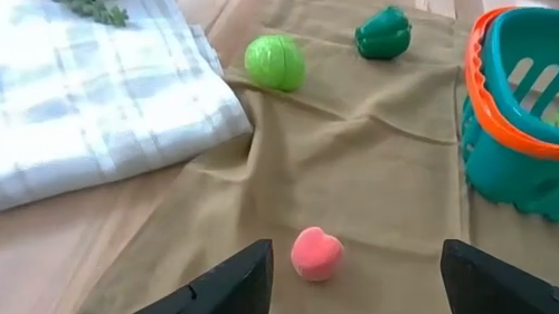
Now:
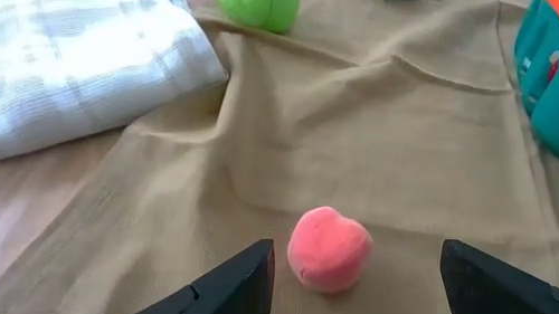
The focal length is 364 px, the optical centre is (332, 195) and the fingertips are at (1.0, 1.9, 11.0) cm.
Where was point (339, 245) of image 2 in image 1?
[322, 252]
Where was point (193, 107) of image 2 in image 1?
[231, 153]
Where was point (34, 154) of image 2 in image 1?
[124, 181]
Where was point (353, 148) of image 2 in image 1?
[339, 184]
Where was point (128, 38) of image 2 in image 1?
[186, 101]
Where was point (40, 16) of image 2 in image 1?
[125, 82]
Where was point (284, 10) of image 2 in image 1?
[294, 75]
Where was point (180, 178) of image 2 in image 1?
[224, 204]
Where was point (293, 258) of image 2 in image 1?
[294, 259]
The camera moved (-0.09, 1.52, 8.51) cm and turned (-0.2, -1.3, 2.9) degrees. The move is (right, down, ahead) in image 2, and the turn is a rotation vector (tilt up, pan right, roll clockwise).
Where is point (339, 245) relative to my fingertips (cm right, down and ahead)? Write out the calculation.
In image 1: (322, 252)
Lens distortion: small
Without the rotation = (322, 252) rotated by (0.2, 1.3, -2.9) degrees = (333, 251)
Parallax in x = 333 - 339 = -6 px, too small to triangulate
Depth by eye ≈ 13.3 cm
Right of the camera = (x - centre x) * depth / focal length = (339 - 332) * 13.3 / 364 = 0.3 cm
Down from the camera = (y - centre y) * depth / focal length = (245 - 195) * 13.3 / 364 = 1.8 cm
Offset = (right, down, depth) - fingertips = (0.3, 1.8, 13.3) - (1.0, 1.9, 11.0) = (-0.7, -0.1, 2.3) cm
Would the fingertips close on that exact spot? no
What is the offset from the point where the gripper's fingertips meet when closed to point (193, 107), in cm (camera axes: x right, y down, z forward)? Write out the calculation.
In image 1: (231, 153)
Lens distortion: small
Without the rotation = (231, 153) rotated by (0.2, 1.3, -2.9) degrees = (238, 157)
Parallax in y = 157 - 107 = 50 px
Pixels from centre = 157 - 195 = -38 px
Depth = (focal length * move down - pixels from centre * move ahead) / parallax = (364 * 1.52 - (-38) * 8.51) / 50 = (553.28 - (-323.38)) / 50 = 876.66 / 50 = 17.5 cm
Right of the camera = (x - centre x) * depth / focal length = (193 - 332) * 17.5 / 364 = -6.7 cm
Down from the camera = (y - centre y) * depth / focal length = (107 - 195) * 17.5 / 364 = -4.2 cm
Offset = (right, down, depth) - fingertips = (-6.7, -4.2, 17.5) - (1.0, 1.9, 11.0) = (-7.7, -6.1, 6.5) cm
Would the fingertips close on that exact spot? no
